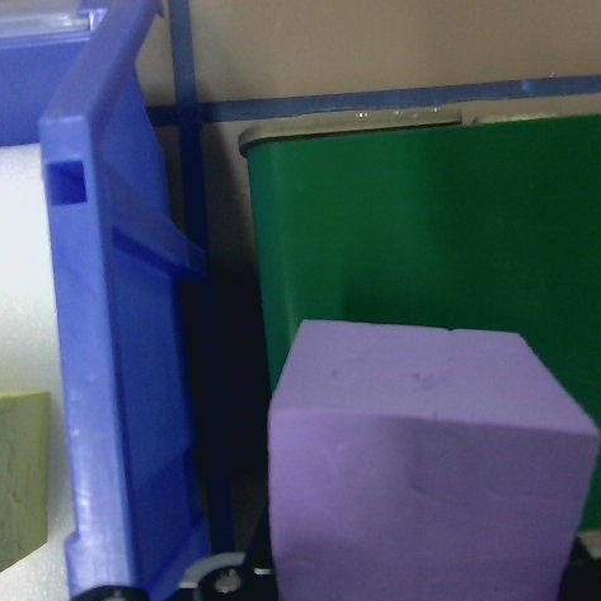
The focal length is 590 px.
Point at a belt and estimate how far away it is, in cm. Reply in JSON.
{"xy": [519, 254], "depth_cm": 21.1}
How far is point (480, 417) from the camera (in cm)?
10.5
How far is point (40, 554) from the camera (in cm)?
22.7
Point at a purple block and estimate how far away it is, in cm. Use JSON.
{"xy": [425, 470], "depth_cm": 10.6}
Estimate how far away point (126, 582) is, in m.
0.13
